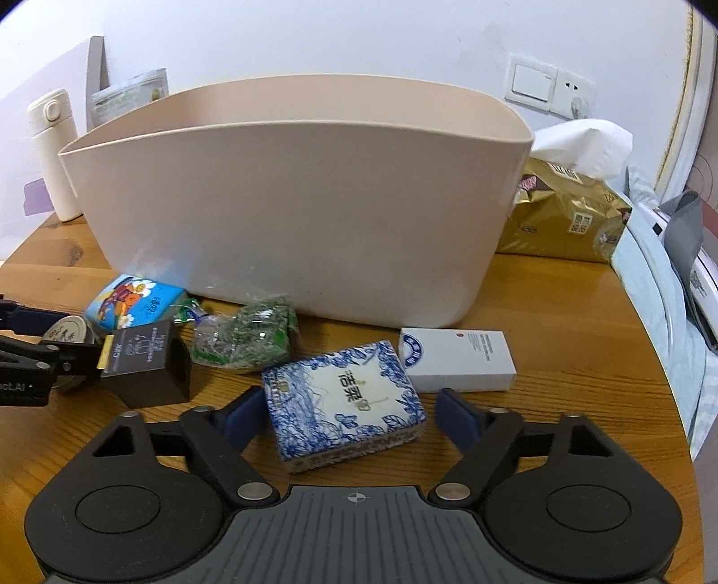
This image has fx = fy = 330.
Relative to the camera, the spot at pixel [82, 216] sits at a depth of 318 mm.
From the lens, the blue-and-white patterned box at [342, 405] is about 137 mm away.
In camera coordinates, the white carton at [457, 360] has a depth of 164 mm.
